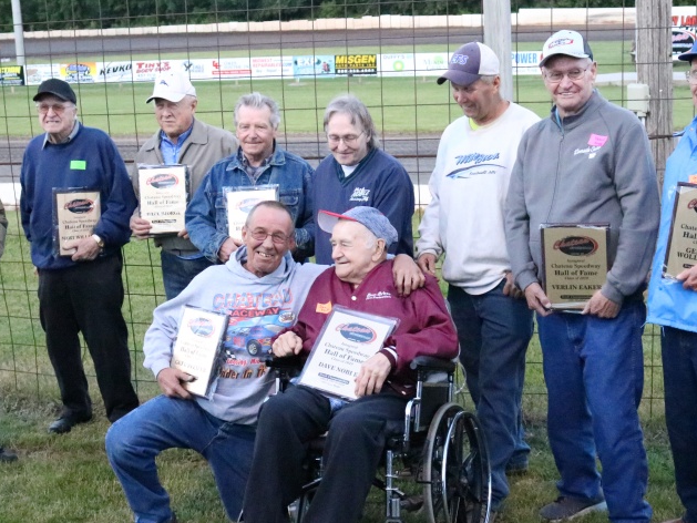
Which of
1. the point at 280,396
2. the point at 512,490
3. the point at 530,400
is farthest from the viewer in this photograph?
the point at 530,400

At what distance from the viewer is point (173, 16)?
6.75 m

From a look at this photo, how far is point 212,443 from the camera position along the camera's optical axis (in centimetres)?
470

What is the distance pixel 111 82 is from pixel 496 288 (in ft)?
71.6

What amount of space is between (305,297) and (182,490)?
1.35 meters

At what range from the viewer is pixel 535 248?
4.58 meters

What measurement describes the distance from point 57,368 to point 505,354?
115 inches

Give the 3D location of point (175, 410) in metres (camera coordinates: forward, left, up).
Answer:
(4.65, 0.74, -0.64)

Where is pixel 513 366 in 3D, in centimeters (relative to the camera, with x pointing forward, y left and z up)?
(491, -75, -47)

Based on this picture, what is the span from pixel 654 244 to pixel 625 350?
45 centimetres

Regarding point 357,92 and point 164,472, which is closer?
point 164,472

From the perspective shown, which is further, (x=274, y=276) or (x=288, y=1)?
(x=288, y=1)

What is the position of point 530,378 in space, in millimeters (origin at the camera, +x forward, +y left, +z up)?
(6812, -1138, -733)

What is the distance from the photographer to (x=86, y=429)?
6.44m

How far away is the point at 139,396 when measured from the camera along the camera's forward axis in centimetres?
694

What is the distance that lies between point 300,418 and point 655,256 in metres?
1.55

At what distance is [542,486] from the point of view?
5299 millimetres

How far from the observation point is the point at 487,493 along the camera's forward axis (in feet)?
15.4

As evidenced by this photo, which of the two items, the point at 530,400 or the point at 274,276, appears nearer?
the point at 274,276

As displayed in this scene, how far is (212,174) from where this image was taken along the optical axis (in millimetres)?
5533

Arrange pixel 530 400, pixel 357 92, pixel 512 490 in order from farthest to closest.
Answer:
1. pixel 357 92
2. pixel 530 400
3. pixel 512 490

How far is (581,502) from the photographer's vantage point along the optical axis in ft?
16.0

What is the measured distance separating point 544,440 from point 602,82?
17317mm
